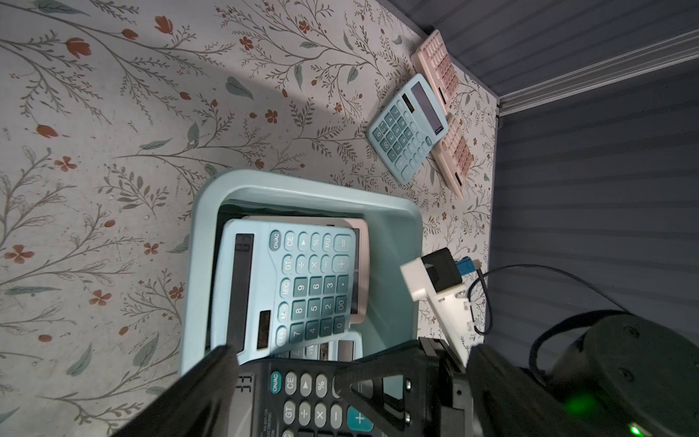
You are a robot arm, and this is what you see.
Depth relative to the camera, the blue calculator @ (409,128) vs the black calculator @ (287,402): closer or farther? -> Farther.
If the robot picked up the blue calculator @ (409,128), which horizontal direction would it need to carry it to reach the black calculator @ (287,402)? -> Left.
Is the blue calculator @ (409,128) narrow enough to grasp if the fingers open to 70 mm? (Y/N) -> N.
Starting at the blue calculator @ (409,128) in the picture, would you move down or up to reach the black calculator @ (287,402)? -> Down.
